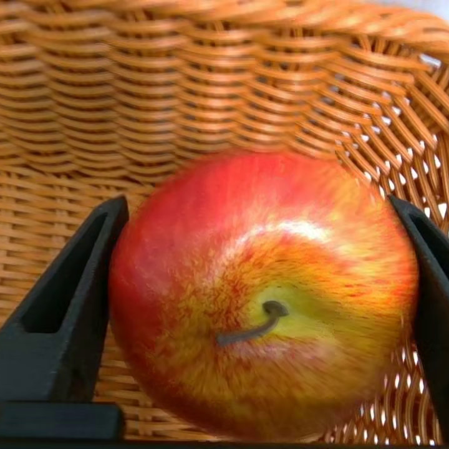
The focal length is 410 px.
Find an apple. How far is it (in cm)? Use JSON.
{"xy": [263, 264], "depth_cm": 8.2}
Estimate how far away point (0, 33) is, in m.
0.12
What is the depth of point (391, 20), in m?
0.13
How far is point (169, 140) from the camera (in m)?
0.17
